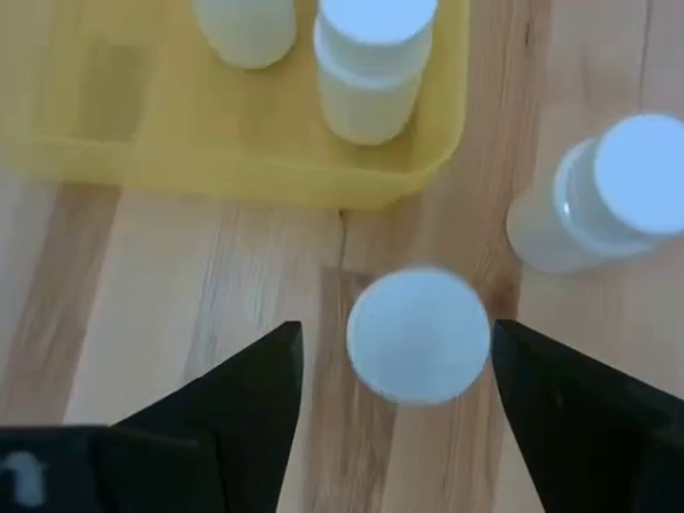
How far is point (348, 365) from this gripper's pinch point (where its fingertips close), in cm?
8.3

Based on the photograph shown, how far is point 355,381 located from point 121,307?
10.1 centimetres

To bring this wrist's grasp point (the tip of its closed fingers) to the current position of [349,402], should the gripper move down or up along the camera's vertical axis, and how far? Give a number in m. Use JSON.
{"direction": "down", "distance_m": 0.039}

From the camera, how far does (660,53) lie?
8.10 inches

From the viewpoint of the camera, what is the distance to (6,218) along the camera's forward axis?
0.200 m

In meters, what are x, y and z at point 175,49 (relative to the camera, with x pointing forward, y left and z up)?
(0.211, 0.075, 0.094)

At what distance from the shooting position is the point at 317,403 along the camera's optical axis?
7.29 inches

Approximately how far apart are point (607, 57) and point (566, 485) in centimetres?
20.4

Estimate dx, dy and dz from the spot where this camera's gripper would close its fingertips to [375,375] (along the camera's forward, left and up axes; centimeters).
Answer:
(1.0, 0.6, -1.0)

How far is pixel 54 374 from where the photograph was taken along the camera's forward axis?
190 millimetres

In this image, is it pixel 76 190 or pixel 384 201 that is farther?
pixel 76 190

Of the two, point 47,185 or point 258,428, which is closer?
point 258,428

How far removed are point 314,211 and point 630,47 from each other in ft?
0.540

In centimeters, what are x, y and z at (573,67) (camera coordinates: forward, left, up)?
(20.6, -10.6, 8.6)

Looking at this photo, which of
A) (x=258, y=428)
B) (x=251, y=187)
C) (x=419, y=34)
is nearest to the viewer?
(x=258, y=428)

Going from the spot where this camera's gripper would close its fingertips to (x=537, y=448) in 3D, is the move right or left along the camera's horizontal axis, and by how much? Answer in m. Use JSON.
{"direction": "right", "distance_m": 0.021}

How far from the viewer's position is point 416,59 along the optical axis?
0.469 feet

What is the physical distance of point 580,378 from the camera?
0.234ft

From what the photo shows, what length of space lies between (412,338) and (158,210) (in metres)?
0.132

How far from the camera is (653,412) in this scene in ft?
0.196

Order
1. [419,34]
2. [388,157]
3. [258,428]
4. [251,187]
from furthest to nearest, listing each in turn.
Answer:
[388,157], [251,187], [419,34], [258,428]

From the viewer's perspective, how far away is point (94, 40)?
0.698 ft

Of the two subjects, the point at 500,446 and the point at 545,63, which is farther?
the point at 545,63

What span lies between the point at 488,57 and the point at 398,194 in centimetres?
9.9

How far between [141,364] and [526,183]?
7.03 inches

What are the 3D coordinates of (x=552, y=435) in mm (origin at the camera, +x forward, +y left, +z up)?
(77, -36, -31)

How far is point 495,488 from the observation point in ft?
0.587
